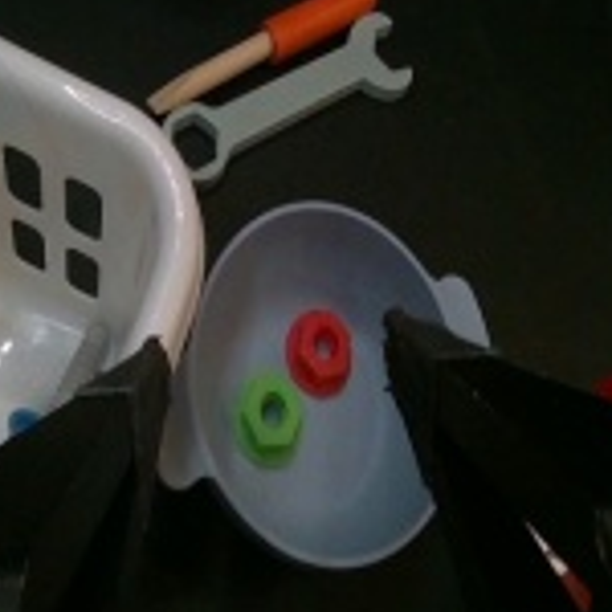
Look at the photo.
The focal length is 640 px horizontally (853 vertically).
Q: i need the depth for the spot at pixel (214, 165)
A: ~340 millimetres
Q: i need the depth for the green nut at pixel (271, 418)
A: ~304 millimetres
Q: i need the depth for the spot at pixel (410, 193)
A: ~374 millimetres
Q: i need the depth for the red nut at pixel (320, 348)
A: ~319 millimetres
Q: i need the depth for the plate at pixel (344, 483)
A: ~308 millimetres
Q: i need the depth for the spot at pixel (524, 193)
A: ~394 millimetres
